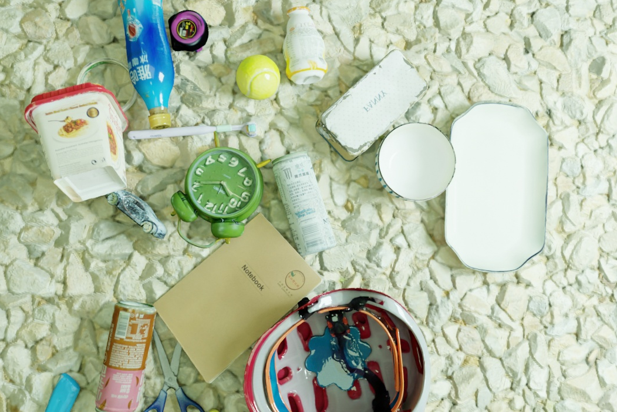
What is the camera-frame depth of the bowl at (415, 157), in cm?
80.7
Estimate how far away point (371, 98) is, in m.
0.78
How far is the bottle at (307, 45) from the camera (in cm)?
80.6
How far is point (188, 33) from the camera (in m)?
0.78
